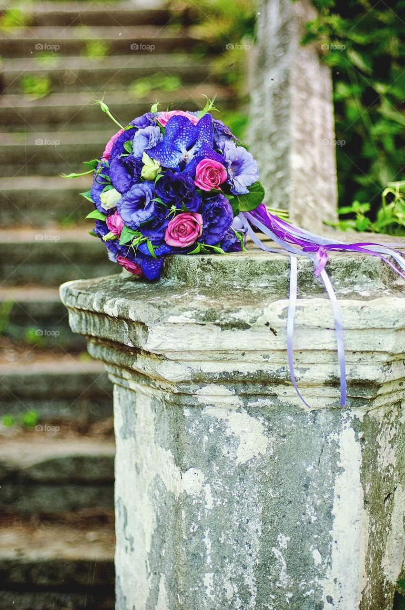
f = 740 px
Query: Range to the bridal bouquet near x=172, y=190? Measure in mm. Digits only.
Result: 962
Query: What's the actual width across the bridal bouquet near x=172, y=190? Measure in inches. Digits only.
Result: 9.0
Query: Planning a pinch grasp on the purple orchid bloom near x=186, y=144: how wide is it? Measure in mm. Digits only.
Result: 86
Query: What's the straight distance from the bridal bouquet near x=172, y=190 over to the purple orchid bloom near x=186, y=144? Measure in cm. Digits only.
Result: 6.3
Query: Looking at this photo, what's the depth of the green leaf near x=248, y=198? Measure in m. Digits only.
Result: 1.013
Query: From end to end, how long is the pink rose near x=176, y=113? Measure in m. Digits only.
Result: 0.056
